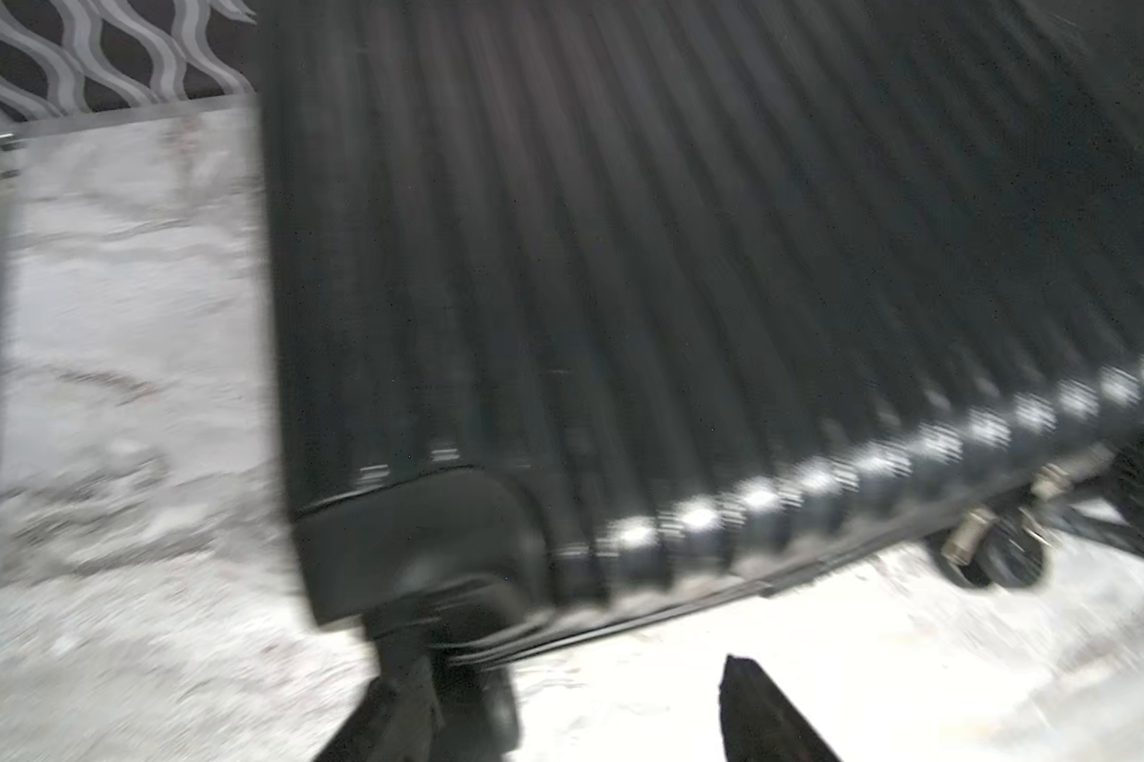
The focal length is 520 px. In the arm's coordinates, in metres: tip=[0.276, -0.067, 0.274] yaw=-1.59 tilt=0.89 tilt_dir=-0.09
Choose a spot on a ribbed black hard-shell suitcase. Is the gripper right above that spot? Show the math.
Ribbed black hard-shell suitcase: at (653, 281)
Spot straight below the gripper: (547, 666)
Offset right in the picture ~ 0.026 m
Offset up in the picture ~ 0.115 m
Picture right, in the arm's axes = (cos(yaw), sin(yaw)) = (cos(-1.59), sin(-1.59)) = (-0.019, -1.000)
Picture up, in the arm's axes = (-sin(yaw), cos(yaw)) = (1.000, -0.019)
Move = offset right * picture right + offset up * picture up = 0.026 * (-0.019, -1.000) + 0.115 * (1.000, -0.019) = (0.115, -0.028) m
Goal = tip + move = (0.276, -0.067) + (0.115, -0.028) = (0.391, -0.095) m
Length of the move = sqrt(0.115**2 + (-0.028)**2) = 0.118 m
Lined up (within 0.02 m)? 0.118 >= 0.02, so no
